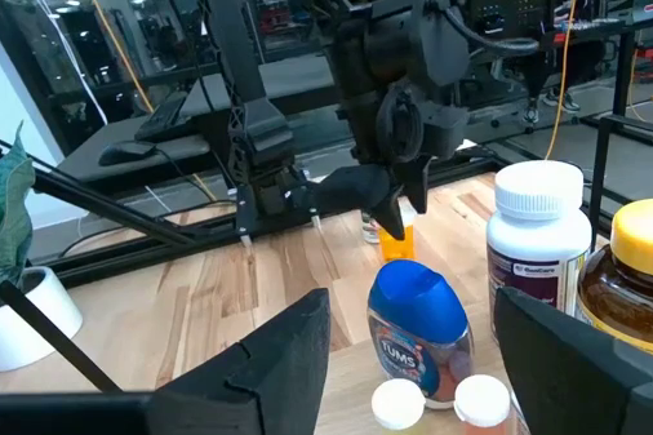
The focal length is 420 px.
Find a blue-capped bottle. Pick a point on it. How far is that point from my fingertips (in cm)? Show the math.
Where the fingertips would meet: at (420, 304), depth: about 10.9 cm
Blue-capped bottle: at (418, 323), depth: about 23.1 cm
Ahead = object depth - fingertip depth = 23.1 - 10.9 = 12.2 cm
Right of the fingertips: about 1.1 cm
Down from the fingertips: about 3.1 cm
Total distance = sqrt(ahead^2 + right^2 + down^2) = sqrt(12.2^2 + 1.1^2 + 3.1^2) = 12.6 cm
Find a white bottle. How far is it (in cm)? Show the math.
Pixel: (540, 231)
Edge pixels: (488, 247), (589, 243)
Apparent size = sqrt((589 - 488)^2 + (247 - 243)^2) = 101 px
Physical size: about 5.8 cm
Depth = focal length * physical size / apparent size = 420 * 5.8 / 101 = 24.1 cm
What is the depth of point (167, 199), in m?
0.834
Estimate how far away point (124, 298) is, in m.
0.526
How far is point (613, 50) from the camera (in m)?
3.202
